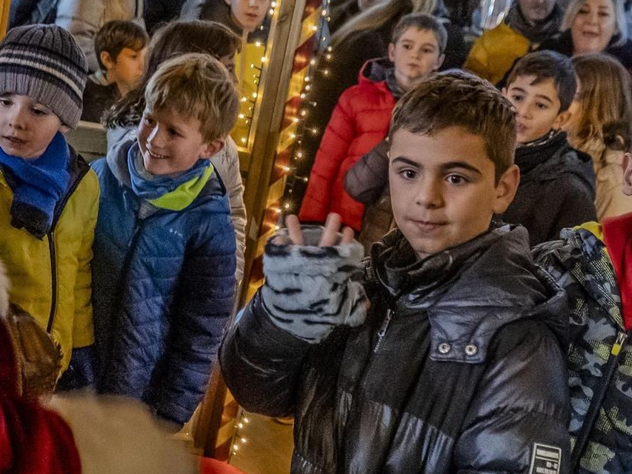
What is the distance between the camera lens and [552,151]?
3.34 metres

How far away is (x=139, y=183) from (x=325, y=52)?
6.09 ft

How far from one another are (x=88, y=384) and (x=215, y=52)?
1306mm

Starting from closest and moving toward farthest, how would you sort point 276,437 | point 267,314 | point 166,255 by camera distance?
1. point 267,314
2. point 166,255
3. point 276,437

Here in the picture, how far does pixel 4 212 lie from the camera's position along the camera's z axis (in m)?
2.34

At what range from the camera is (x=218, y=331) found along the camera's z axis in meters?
2.80

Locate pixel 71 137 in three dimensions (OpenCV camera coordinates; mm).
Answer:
(-855, -347, 3573)

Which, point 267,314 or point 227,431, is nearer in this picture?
point 267,314

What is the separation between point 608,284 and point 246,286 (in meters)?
2.26

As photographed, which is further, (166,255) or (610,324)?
(166,255)

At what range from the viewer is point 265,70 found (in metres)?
3.74

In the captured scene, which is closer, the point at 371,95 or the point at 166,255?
the point at 166,255

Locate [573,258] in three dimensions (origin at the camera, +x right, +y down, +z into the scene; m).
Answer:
(0.46, 0.04, 1.82)

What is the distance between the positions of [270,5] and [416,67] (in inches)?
26.8

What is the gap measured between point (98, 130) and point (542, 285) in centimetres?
229

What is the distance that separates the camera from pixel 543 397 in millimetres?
1573

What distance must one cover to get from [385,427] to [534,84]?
205cm

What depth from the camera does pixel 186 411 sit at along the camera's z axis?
283 cm

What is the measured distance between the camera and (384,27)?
176 inches

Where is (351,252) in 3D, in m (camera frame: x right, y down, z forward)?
(0.05, 0.02, 1.54)

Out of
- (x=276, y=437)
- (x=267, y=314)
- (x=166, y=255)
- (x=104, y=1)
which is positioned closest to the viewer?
(x=267, y=314)

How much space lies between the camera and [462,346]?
1.60 m

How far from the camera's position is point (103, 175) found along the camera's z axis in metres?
2.71
